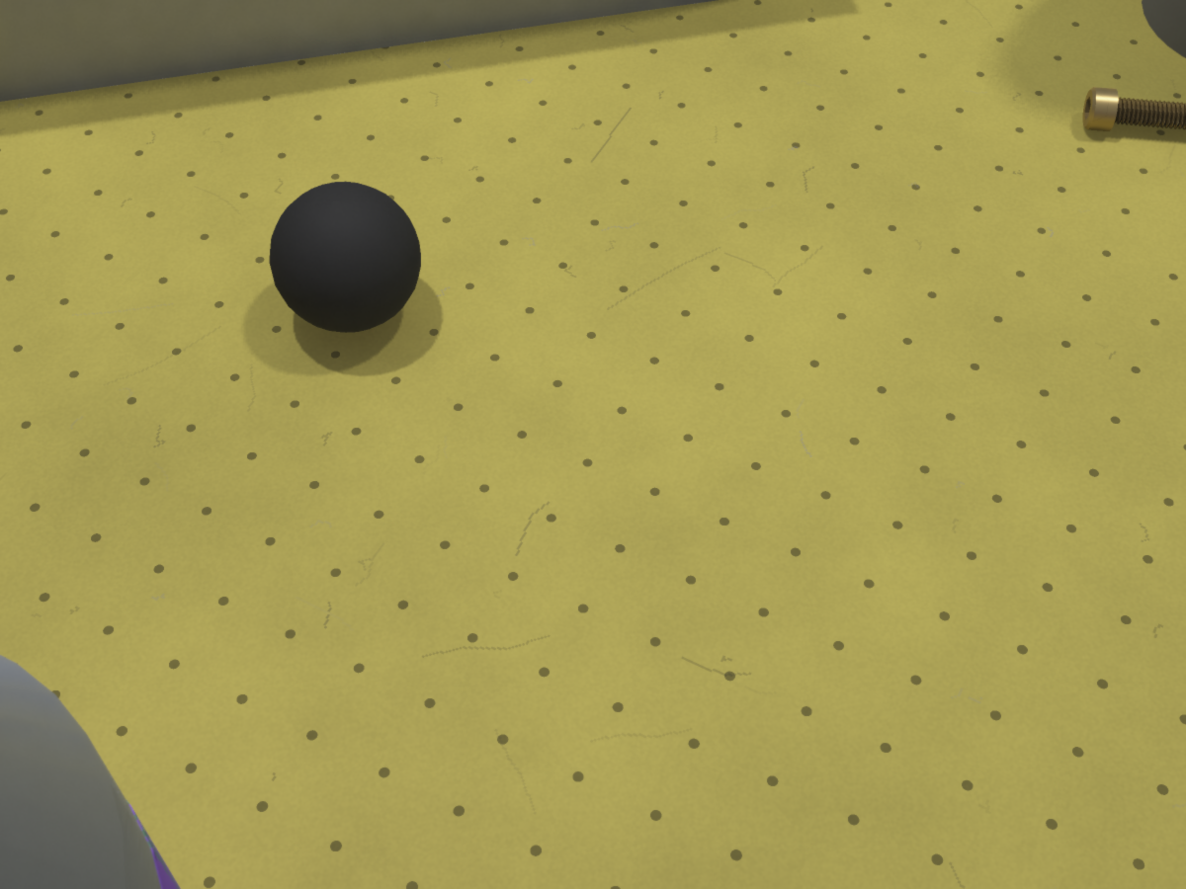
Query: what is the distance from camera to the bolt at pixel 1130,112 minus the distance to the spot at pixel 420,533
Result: roughly 0.060 meters
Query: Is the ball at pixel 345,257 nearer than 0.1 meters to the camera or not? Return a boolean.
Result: false
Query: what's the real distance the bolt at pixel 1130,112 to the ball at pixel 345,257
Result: roughly 0.176 meters
